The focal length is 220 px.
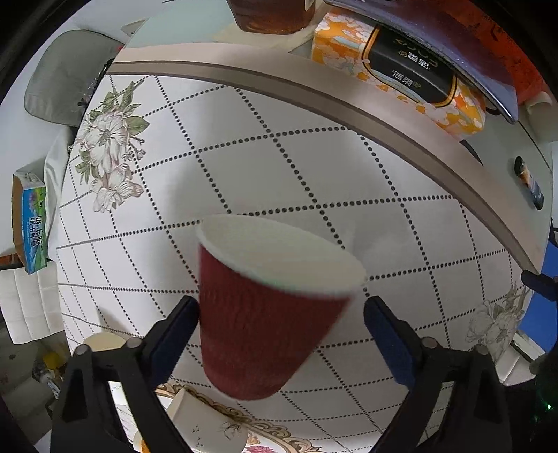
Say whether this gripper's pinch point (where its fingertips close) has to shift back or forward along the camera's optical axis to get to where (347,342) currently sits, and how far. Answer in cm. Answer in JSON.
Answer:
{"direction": "forward", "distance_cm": 2.7}

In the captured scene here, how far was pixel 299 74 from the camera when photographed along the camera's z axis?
0.135 metres

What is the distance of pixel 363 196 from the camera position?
0.473ft

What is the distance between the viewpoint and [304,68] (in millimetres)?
133

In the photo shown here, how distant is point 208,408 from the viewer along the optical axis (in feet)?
0.603

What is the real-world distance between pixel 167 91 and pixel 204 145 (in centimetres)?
8.3

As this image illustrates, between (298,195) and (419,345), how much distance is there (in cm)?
12.0

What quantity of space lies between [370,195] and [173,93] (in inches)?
7.74

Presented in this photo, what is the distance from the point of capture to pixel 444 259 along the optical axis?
0.141 metres

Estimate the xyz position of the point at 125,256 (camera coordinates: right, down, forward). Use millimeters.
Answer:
(-155, 20, 172)

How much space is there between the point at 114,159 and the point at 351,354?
0.298m

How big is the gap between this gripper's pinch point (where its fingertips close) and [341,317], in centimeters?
6.3

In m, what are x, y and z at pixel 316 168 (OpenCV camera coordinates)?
(0.026, -0.048, 0.146)

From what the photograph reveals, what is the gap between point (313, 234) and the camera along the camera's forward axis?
15.0 centimetres

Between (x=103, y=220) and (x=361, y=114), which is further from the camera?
(x=103, y=220)

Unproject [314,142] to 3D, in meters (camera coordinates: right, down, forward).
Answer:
(0.025, -0.068, 0.143)

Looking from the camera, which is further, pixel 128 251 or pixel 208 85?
pixel 128 251

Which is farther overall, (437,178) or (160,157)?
(160,157)

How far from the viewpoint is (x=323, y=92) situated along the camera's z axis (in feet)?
0.447

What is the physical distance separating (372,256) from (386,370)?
0.119 metres

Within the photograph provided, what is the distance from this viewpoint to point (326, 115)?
14.0cm

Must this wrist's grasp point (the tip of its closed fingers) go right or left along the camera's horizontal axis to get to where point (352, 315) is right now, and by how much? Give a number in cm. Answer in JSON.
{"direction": "right", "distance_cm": 5.7}

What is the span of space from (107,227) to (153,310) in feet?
0.331

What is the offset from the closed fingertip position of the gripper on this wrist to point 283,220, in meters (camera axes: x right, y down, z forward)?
(0.003, -0.046, 0.021)

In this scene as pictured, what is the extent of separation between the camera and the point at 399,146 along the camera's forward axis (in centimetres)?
13.6
